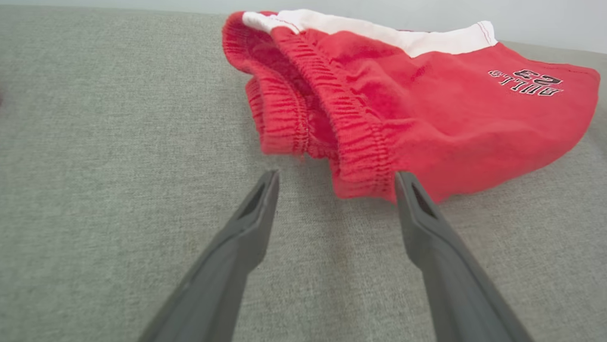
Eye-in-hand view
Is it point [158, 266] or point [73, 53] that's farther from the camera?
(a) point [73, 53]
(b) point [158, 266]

(a) point [73, 53]

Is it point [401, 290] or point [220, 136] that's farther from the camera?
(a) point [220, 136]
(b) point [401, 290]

(a) point [220, 136]

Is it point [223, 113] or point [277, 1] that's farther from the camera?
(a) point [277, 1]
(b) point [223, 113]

(a) point [277, 1]

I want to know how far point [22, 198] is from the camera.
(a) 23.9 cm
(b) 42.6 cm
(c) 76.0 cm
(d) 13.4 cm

(d) 13.4 cm

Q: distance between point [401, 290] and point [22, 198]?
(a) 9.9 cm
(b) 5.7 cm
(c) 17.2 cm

(c) 17.2 cm

